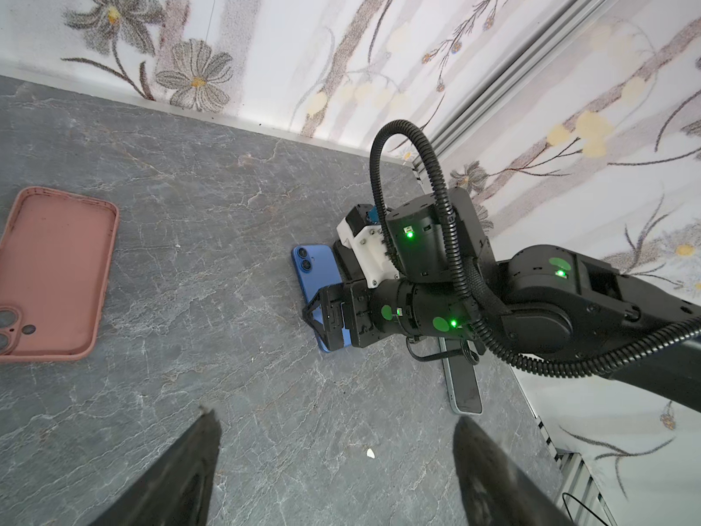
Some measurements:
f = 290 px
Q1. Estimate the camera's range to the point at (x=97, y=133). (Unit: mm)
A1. ~323 mm

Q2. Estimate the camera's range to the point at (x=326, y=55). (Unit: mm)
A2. ~476 mm

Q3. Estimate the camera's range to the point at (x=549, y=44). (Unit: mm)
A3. ~620 mm

